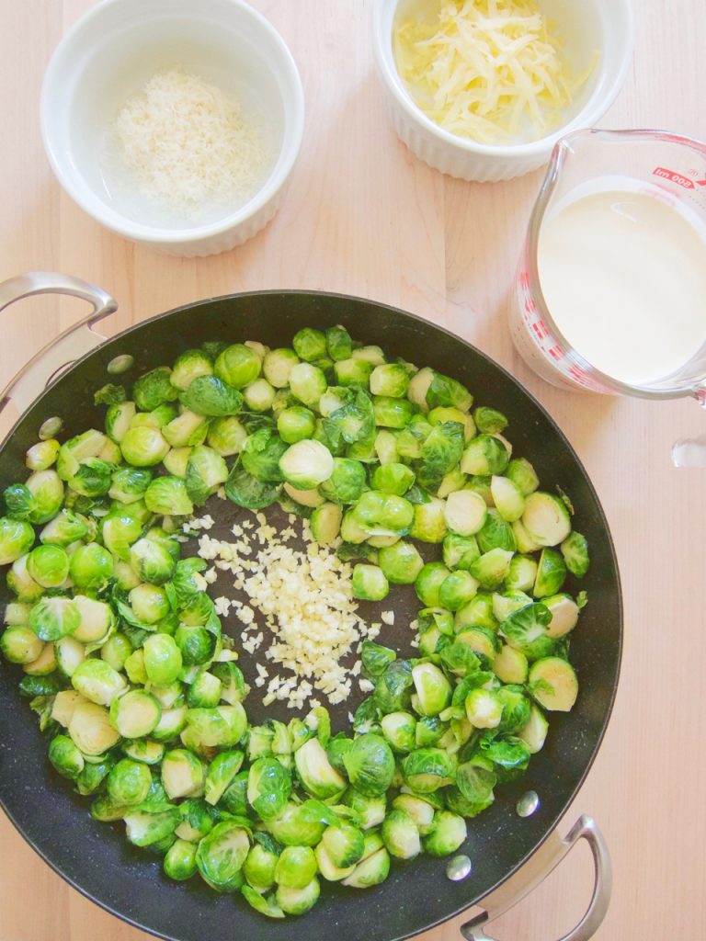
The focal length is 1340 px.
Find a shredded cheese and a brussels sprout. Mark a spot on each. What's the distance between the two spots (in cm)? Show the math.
Shredded cheese: at (188, 144), depth ~ 60.4 cm
Brussels sprout: at (223, 856), depth ~ 59.8 cm
Offset across the image ~ 32.0 cm
Depth offset = 60.4 - 59.8 = 0.6 cm
Distance = sqrt(offset across the image**2 + depth offset**2) = sqrt(32.0**2 + 0.6**2) = 32.0 cm
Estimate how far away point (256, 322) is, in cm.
61.7
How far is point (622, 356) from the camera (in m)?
0.588
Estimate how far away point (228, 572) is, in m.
0.634
